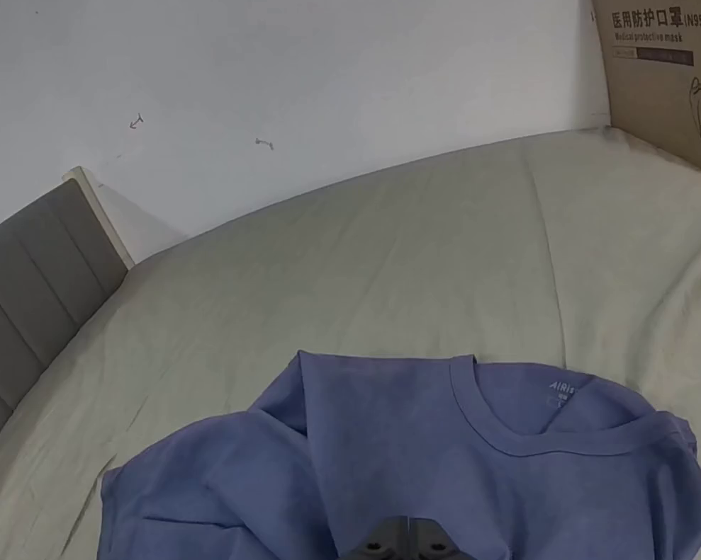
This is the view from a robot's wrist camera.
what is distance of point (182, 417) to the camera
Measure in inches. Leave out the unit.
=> 16.1
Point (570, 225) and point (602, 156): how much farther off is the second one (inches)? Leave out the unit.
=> 8.2
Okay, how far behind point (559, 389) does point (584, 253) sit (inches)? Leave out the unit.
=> 6.5
